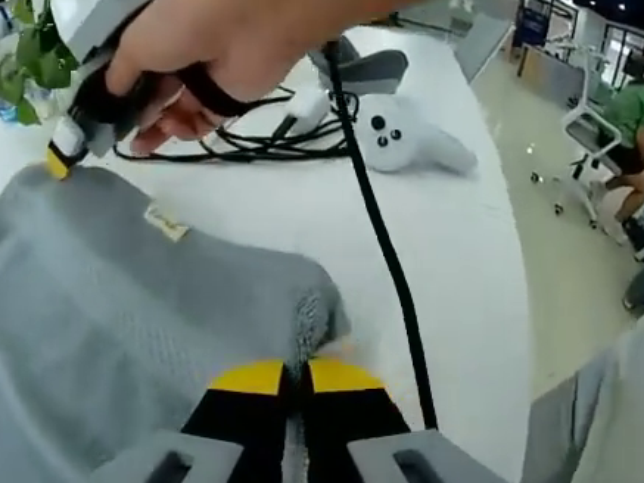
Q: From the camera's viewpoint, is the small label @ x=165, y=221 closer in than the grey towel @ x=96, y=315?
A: no
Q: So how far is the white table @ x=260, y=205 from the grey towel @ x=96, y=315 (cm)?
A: 15.5 cm
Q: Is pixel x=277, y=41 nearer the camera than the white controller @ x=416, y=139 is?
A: yes
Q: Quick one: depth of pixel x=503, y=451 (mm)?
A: 127 mm
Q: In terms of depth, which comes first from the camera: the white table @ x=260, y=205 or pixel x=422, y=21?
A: the white table @ x=260, y=205
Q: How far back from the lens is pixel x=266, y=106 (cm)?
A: 39.2 cm
